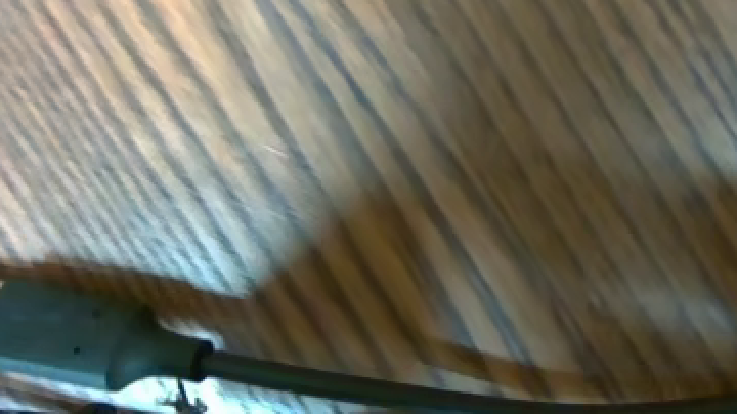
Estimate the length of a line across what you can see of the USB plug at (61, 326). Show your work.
True size ≈ 1.4 cm
Edges: (50, 378), (69, 292)
Size in pixels = √((69 - 50)² + (378 - 292)²) = 88 px
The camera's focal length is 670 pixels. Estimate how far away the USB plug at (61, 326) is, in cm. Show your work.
Depth = focal length × true size / size in pixels = 670 × 1.4 / 88 = 10.7 cm
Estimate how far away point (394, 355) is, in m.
0.106
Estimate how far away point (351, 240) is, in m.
0.104
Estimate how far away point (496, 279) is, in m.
0.101
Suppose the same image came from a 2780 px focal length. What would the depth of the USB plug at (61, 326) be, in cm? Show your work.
Depth = focal length × true size / size in pixels = 2780 × 1.4 / 88 = 44.2 cm
